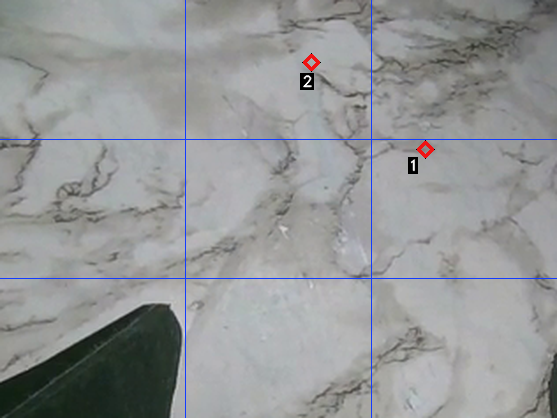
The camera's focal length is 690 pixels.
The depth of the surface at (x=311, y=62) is 13.3 inches.
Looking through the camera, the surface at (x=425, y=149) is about 13.7 inches away.
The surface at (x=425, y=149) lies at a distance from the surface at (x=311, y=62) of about 2.8 inches.
